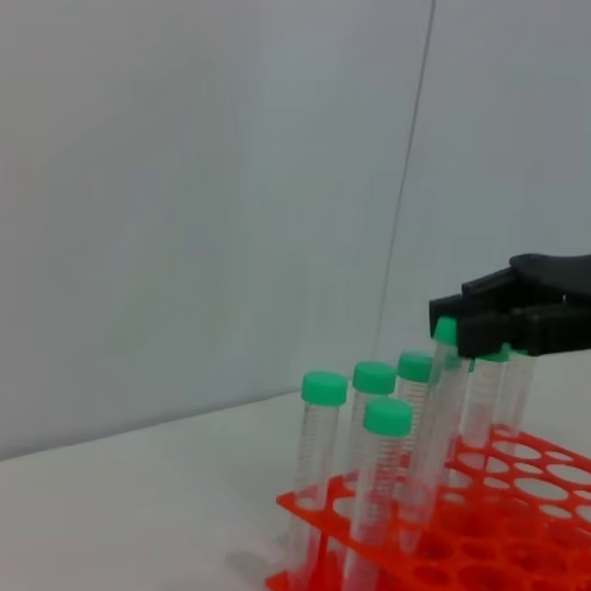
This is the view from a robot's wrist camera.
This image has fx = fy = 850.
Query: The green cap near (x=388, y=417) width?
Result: Roughly 1.9 cm.
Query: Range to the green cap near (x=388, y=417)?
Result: 35.9 cm from the camera.
